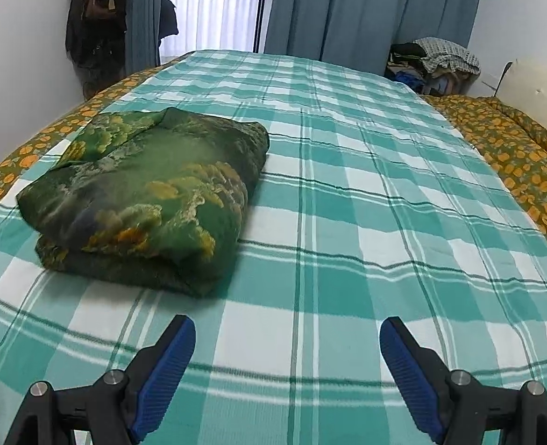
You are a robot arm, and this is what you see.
[request] Can you tell how far pixel x=208, y=15 is from the camera?
[reply] 238.5 cm
[request] Tell me the distance from the viewpoint to pixel x=399, y=102.
[reply] 112.0 cm
[request] Pixel x=421, y=117 — depth?
[reply] 99.6 cm
[request] Who's farther from the camera here, pixel x=485, y=276 or pixel x=136, y=269?
[reply] pixel x=485, y=276
[request] Judging from the image, how far is pixel x=262, y=270 from pixel x=514, y=370?
[reply] 36.5 cm
[request] How far away does pixel x=514, y=370 sit from the point where this was shot?
[reply] 23.6 cm
